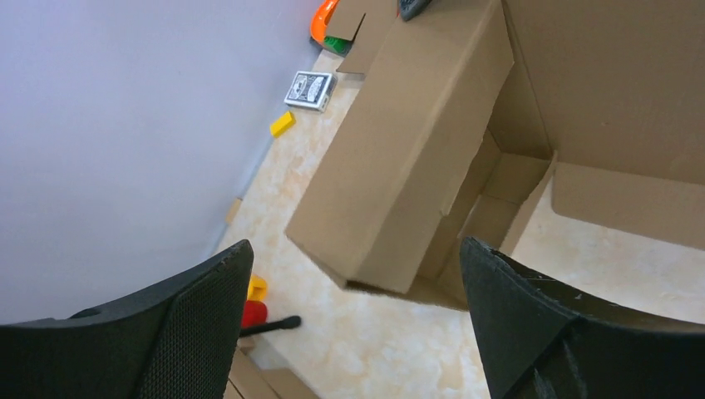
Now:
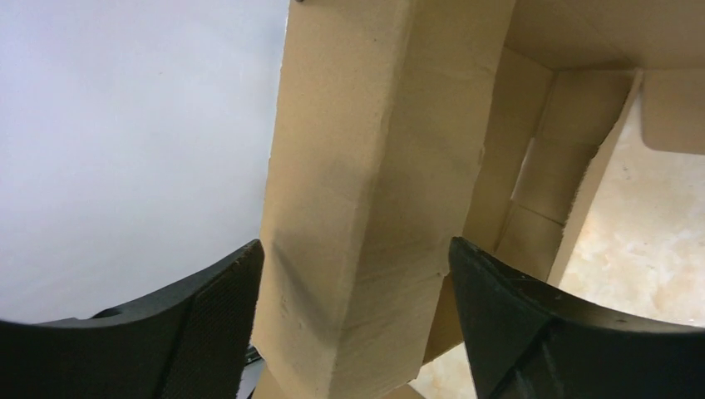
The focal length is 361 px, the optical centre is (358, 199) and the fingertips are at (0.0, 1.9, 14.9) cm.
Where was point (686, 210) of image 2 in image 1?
[574, 259]
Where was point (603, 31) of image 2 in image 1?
[543, 116]
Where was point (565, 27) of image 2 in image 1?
[522, 108]
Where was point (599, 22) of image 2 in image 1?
[542, 107]
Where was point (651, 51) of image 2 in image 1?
[564, 143]
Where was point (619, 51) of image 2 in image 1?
[547, 138]
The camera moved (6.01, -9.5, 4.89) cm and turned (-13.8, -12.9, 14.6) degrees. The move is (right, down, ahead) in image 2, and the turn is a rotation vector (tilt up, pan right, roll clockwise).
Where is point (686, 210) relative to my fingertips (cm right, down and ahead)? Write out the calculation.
Same point in image 1: (574, 259)
Lens distortion: small
With the camera's turn undone = (574, 259) rotated by (13.8, 12.9, -14.6) degrees = (705, 96)
Shift in y = 96 - 210 = -114 px
Pixels from centre = 96 - 199 = -103 px
Depth = (focal length × move down - pixels from centre × move ahead) / shift = (361 × (-9.5) - (-103) × 4.89) / (-114) = (-3429.5 - (-503.67)) / (-114) = -2925.83 / (-114) = 25.7 cm
Right of the camera ≈ 23.7 cm
Down from the camera ≈ 0.8 cm
From the fingertips = (right, down, depth) - fingertips = (23.7, 0.8, 25.7) - (0.0, 1.9, 14.9) = (23.7, -1.1, 10.8) cm
Would closing now pinch that exact spot? no
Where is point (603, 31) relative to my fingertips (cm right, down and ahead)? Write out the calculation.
Same point in image 1: (543, 116)
Lens distortion: small
With the camera's turn undone = (543, 116) rotated by (13.8, 12.9, -14.6) degrees = (643, -78)
Shift in y = -78 - 31 = -109 px
Pixels from centre = -78 - 199 = -277 px
Depth = (focal length × move down - pixels from centre × move ahead) / shift = (361 × (-9.5) - (-277) × 4.89) / (-109) = (-3429.5 - (-1354.53)) / (-109) = -2074.97 / (-109) = 19.0 cm
Right of the camera ≈ 13.1 cm
Down from the camera ≈ -9.1 cm
From the fingertips = (right, down, depth) - fingertips = (13.1, -9.1, 19.0) - (0.0, 1.9, 14.9) = (13.1, -11.0, 4.1) cm
Would closing now pinch that exact spot? no
